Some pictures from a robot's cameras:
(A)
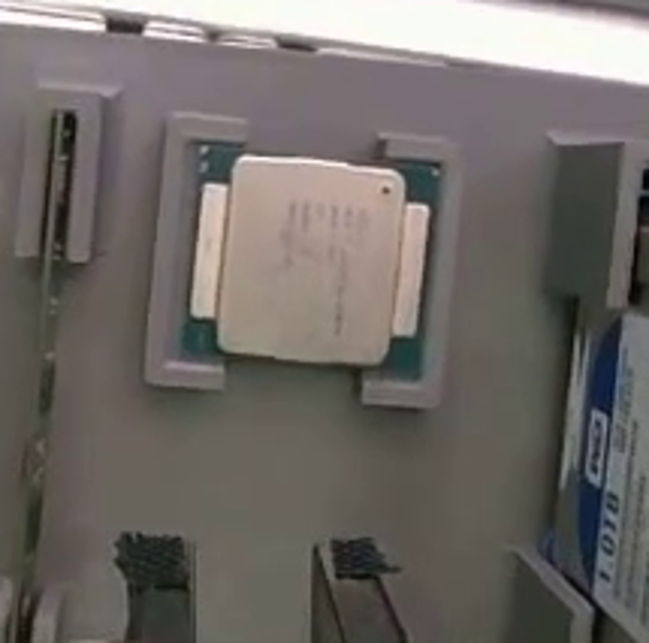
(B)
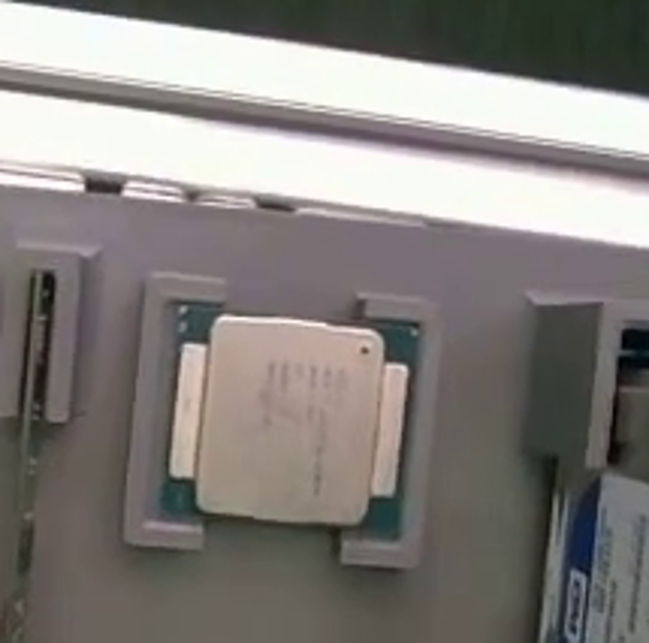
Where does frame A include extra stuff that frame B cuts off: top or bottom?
bottom
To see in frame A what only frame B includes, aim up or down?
up
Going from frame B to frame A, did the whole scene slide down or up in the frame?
up
